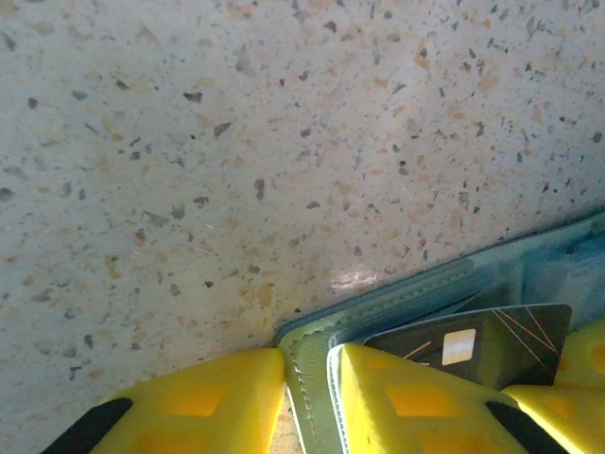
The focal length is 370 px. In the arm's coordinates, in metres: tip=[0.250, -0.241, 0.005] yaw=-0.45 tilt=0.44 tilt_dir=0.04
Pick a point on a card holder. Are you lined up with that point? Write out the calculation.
Card holder: at (377, 306)
Where the gripper would land: (307, 361)
Offset right in the image ≈ 0.019 m
Offset up in the image ≈ 0.012 m
Image right, in the arm's axes = (cos(yaw), sin(yaw)) = (cos(-0.45), sin(-0.45)) = (0.900, -0.435)
Image up, in the arm's axes = (-sin(yaw), cos(yaw)) = (0.435, 0.900)
Move = offset right × image right + offset up × image up = 0.019 × (0.900, -0.435) + 0.012 × (0.435, 0.900) = (0.022, 0.003) m
Goal = tip + move = (0.250, -0.241) + (0.022, 0.003) = (0.272, -0.238) m
Distance to move = √(0.022² + 0.003²) = 0.022 m
Lined up (within 0.02 m)? 0.022 ≥ 0.02, so no
